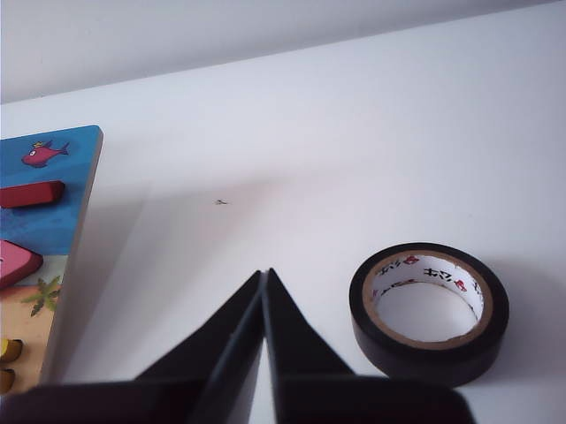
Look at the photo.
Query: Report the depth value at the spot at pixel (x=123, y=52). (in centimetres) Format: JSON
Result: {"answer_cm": 52.8}
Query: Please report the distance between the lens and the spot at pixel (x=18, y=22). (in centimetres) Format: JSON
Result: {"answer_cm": 49.3}
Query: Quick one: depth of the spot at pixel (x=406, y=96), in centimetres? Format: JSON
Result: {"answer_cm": 35.0}
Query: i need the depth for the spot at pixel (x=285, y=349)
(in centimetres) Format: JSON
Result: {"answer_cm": 9.0}
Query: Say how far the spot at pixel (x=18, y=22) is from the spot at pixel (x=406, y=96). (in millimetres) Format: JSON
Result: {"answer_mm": 477}
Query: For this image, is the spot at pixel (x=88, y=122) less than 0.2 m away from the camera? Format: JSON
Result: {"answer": false}
